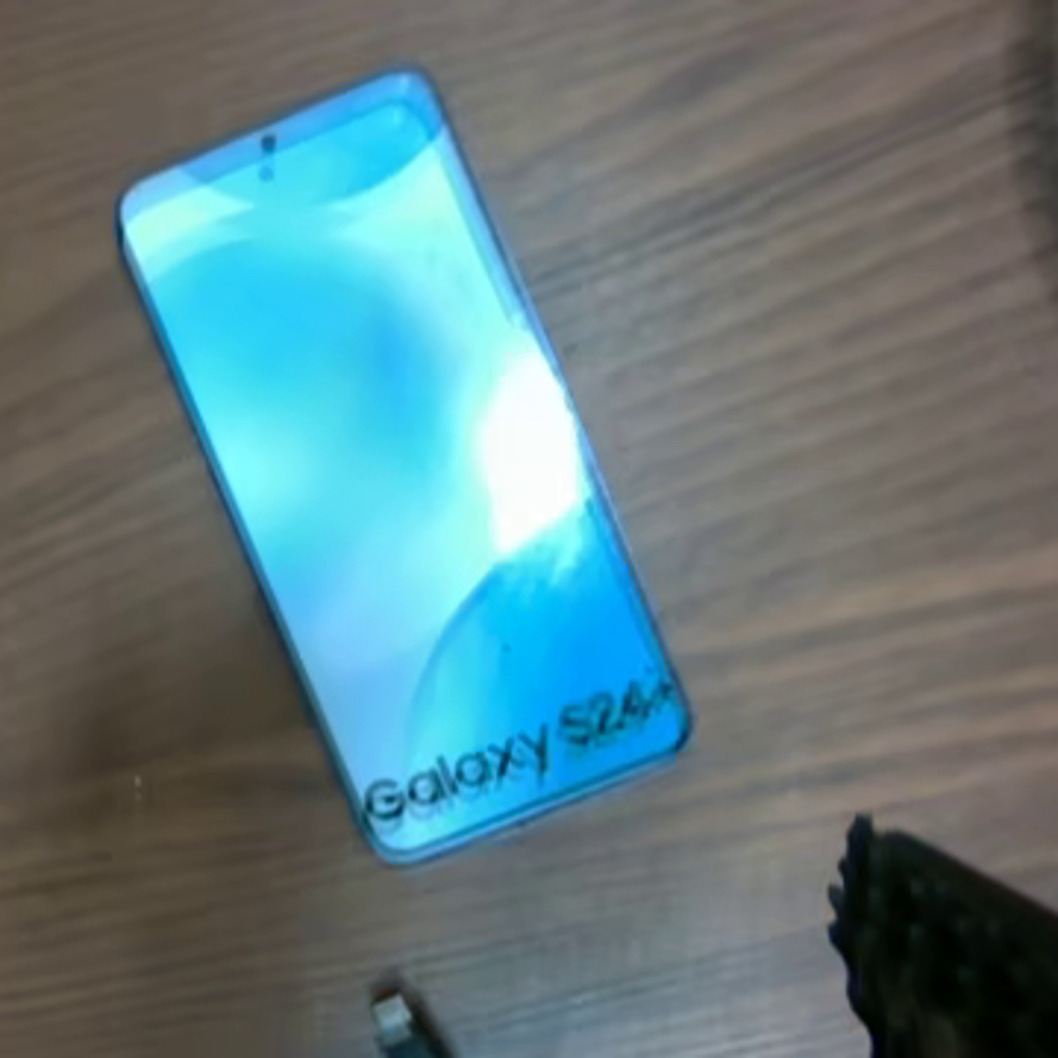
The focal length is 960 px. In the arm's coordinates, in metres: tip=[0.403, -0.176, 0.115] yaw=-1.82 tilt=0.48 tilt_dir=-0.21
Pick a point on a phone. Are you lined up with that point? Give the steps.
Phone: pixel (345, 318)
Where the gripper would land: (402, 704)
Gap right in the picture: about -0.012 m
Gap up in the picture: about 0.081 m
Picture right, in the arm's axes = (cos(yaw), sin(yaw)) = (cos(-1.82), sin(-1.82)) = (-0.247, -0.969)
Picture up, in the arm's axes = (-sin(yaw), cos(yaw)) = (0.969, -0.247)
Move = gap right * picture right + gap up * picture up = -0.012 * (-0.247, -0.969) + 0.081 * (0.969, -0.247) = (0.081, -0.008) m
Goal = tip + move = (0.403, -0.176) + (0.081, -0.008) = (0.484, -0.184) m
Distance to move = sqrt(0.081^2 + (-0.008)^2) = 0.081 m
Lined up (within 0.02 m)? 0.081 >= 0.02, so no
